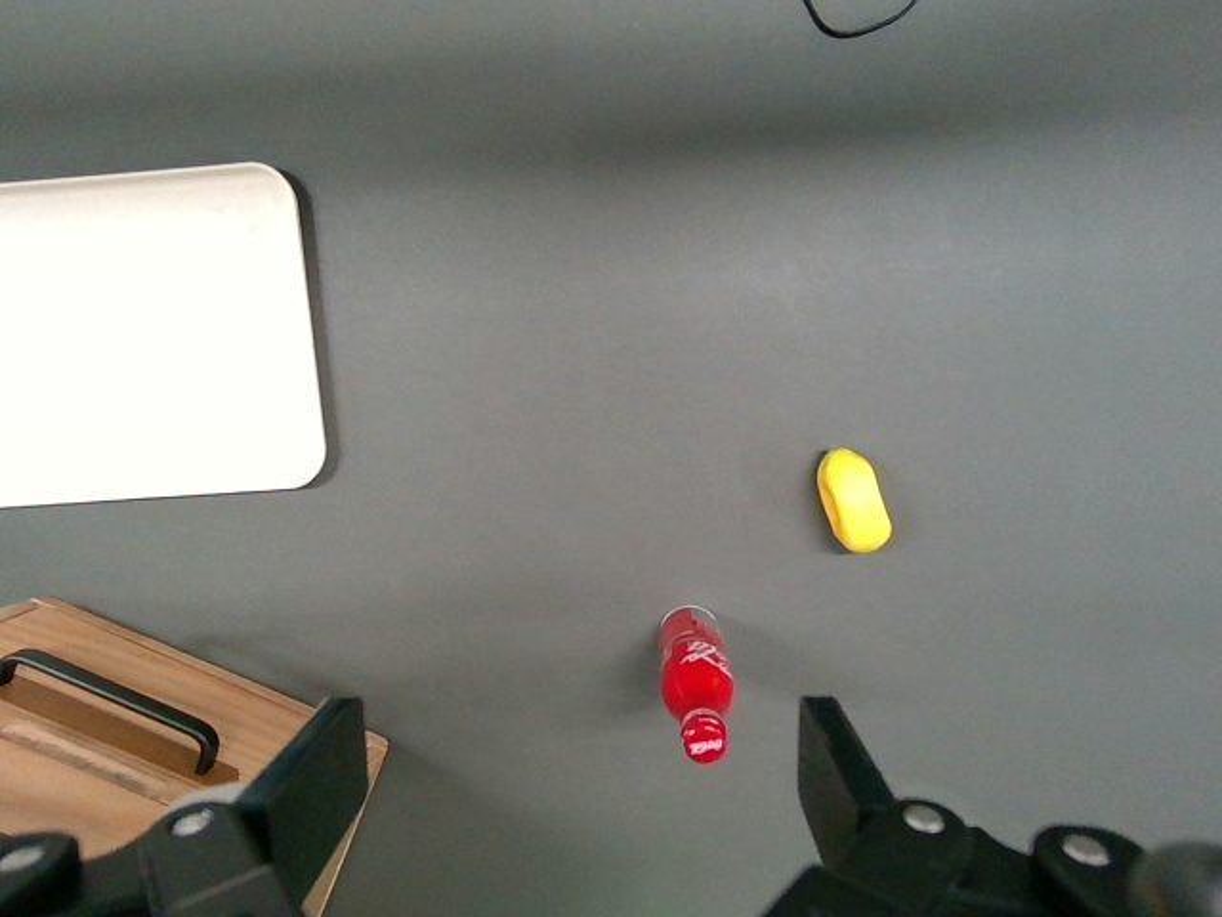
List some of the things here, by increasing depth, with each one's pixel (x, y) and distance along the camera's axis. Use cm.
1. wooden box: [100, 772], 46.3 cm
2. red soda bottle: [695, 679], 49.4 cm
3. yellow computer mouse: [848, 488], 57.7 cm
4. white tray: [157, 333], 60.7 cm

